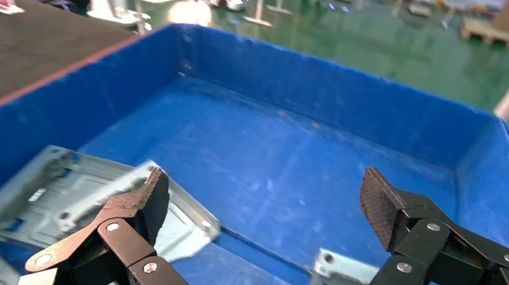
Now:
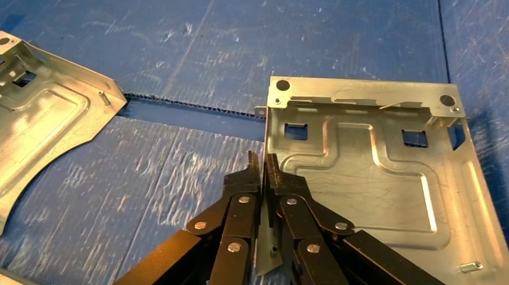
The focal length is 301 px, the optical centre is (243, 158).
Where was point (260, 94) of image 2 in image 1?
[311, 254]
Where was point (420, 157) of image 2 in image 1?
out of view
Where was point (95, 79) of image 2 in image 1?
[203, 212]
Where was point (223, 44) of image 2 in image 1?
[292, 205]
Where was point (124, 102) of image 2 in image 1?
[218, 233]
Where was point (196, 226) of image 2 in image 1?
out of view
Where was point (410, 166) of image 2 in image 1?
out of view
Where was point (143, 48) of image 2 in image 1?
[236, 191]
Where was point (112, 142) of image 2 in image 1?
[205, 262]
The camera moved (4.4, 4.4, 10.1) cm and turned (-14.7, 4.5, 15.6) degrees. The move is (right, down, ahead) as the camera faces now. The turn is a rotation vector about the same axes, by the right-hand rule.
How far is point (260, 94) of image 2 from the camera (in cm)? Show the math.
Match in image 1: (311, 254)
Lens distortion: small
Without the rotation = (311, 254) rotated by (14.7, -4.5, -15.6) degrees = (296, 157)
Disparity in y = 157 - 94 = 63 px
Pixels from centre = 157 - 158 = -1 px
Depth = (focal length * move down - pixels from centre * move ahead) / disparity = (301 * 4.4 - (-1) * 10.1) / 63 = (1324.4 - (-10.1)) / 63 = 1334.5 / 63 = 21.2 cm
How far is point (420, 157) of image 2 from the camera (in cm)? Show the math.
Match in image 1: out of view, so can't triangulate
Depth by eye ~ 17.1 cm
